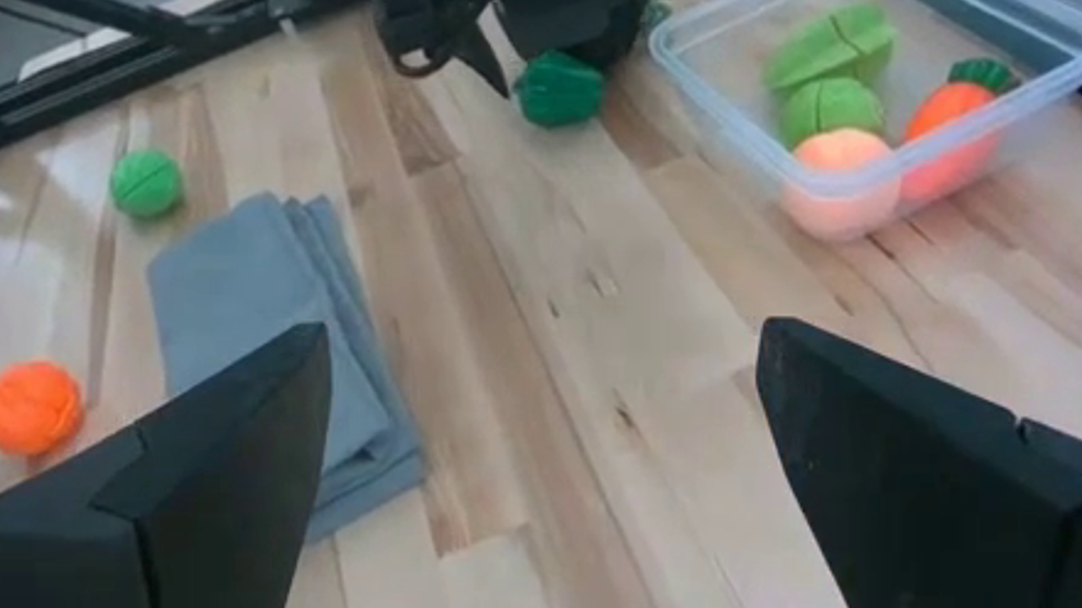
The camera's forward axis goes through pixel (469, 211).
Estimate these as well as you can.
With the camera at the origin and axes x right, y down, z forward, what are the coordinates of the green ball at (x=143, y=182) in centimetres?
(-23.9, -2.1, 57.7)
